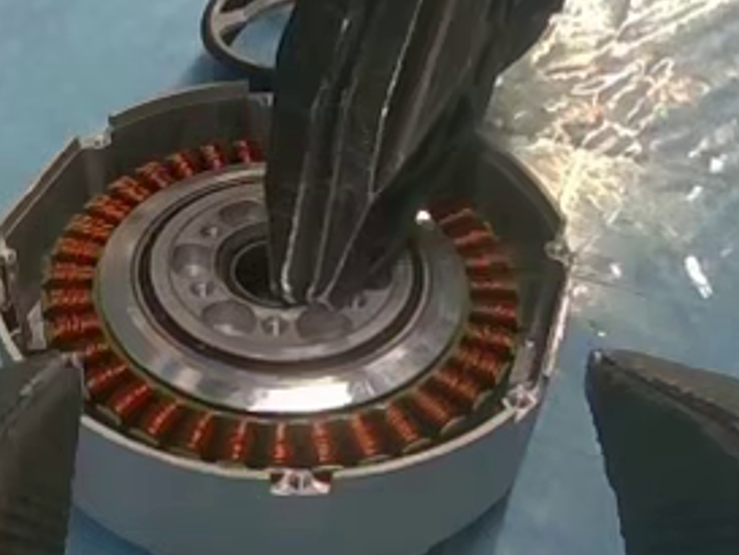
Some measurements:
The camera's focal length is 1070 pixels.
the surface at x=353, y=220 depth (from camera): 0.162 meters
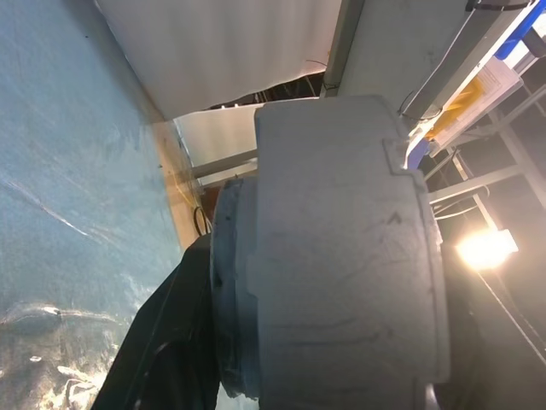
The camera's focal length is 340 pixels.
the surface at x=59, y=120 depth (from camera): 0.247 meters
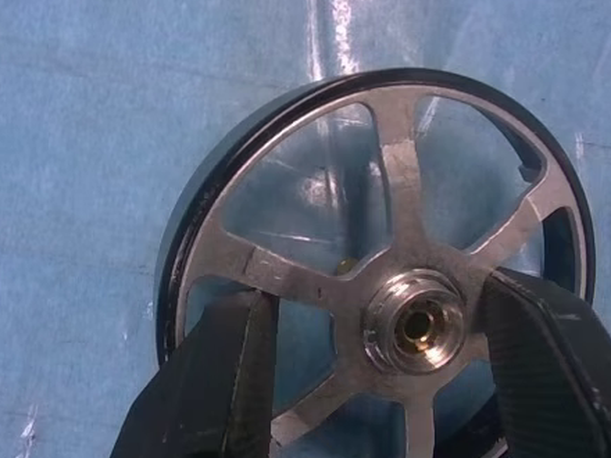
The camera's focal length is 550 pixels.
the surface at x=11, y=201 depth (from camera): 0.118 meters
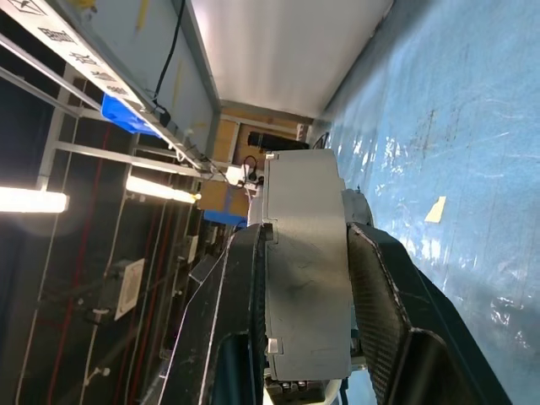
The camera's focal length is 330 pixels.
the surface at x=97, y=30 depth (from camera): 0.358 meters
